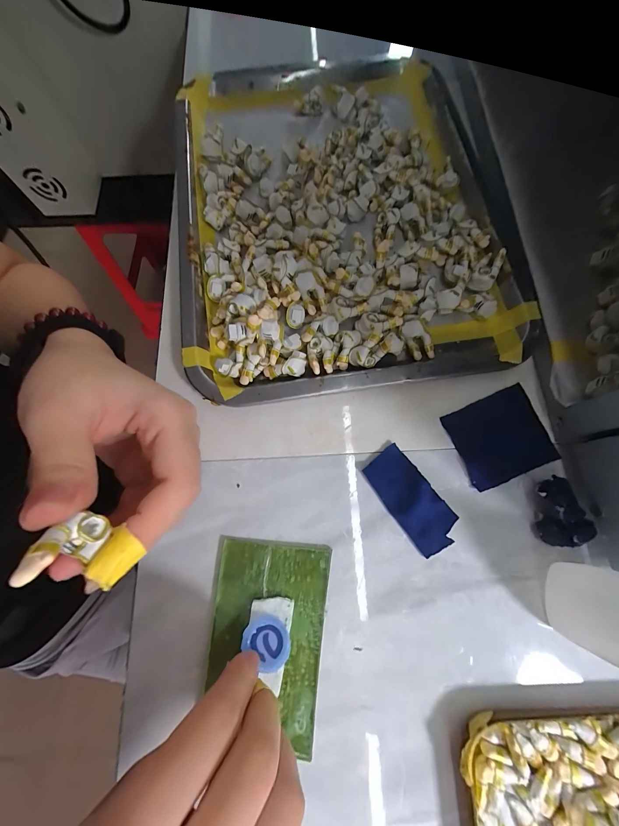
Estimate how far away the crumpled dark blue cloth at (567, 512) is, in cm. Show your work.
Edges: (563, 477), (563, 547)
Actual size: about 4.4 cm
Size in pixels = 547 - 477 = 70 px
Focal length: about 300 px
Depth = focal length * actual size / size in pixels = 300 * 4.4 / 70 = 18.9 cm
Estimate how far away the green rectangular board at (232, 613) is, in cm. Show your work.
Edges: (322, 545), (300, 760)
Actual size: about 13.0 cm
Size in pixels = sqrt((322 - 300)^2 + (760 - 545)^2) = 216 px
Depth = focal length * actual size / size in pixels = 300 * 13.0 / 216 = 18.1 cm
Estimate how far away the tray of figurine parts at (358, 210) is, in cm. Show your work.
Edges: (181, 307), (539, 309)
Actual size: about 31.3 cm
Size in pixels = sqrt((539 - 181)^2 + (309 - 307)^2) = 358 px
Depth = focal length * actual size / size in pixels = 300 * 31.3 / 358 = 26.2 cm
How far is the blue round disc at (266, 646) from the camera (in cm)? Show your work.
Edges: (264, 613), (264, 673)
Actual size: about 3.4 cm
Size in pixels = 673 - 613 = 60 px
Depth = focal length * actual size / size in pixels = 300 * 3.4 / 60 = 17.0 cm
